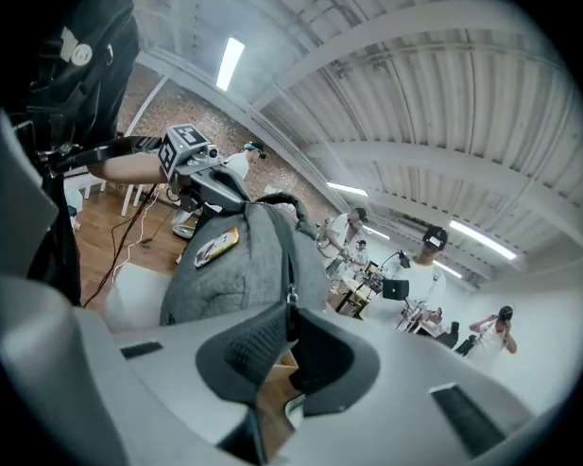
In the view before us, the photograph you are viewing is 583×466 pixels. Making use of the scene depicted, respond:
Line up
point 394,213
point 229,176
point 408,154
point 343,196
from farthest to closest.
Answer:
point 343,196 → point 394,213 → point 408,154 → point 229,176

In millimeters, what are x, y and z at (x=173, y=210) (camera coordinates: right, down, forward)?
(-2685, -519, 2714)

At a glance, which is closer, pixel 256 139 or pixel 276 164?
pixel 256 139

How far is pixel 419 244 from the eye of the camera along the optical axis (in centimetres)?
363.2

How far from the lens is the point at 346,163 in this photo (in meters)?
3.15

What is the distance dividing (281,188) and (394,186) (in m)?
2.96

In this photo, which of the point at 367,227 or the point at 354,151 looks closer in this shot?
the point at 354,151

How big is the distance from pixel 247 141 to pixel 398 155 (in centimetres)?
314.2

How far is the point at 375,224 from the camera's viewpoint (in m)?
4.55

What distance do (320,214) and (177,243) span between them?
4638 mm

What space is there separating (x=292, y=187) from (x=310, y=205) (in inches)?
40.50

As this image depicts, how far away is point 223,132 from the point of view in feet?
8.77

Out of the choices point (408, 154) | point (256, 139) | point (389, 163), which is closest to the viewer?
point (408, 154)

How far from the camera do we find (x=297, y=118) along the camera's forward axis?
255.9 cm

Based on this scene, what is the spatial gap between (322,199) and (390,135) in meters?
3.52

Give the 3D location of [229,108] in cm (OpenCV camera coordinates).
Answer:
(-136.1, -271.2, 239.4)

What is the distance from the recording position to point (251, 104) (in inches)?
99.63

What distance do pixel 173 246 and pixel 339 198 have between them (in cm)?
442.8

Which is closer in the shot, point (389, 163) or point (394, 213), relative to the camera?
point (389, 163)

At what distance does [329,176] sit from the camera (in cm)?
417.7

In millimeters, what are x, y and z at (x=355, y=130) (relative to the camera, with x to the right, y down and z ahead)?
(1085, -1739, 2013)

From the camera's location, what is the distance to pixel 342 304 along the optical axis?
2282mm

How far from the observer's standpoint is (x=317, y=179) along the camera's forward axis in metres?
4.23
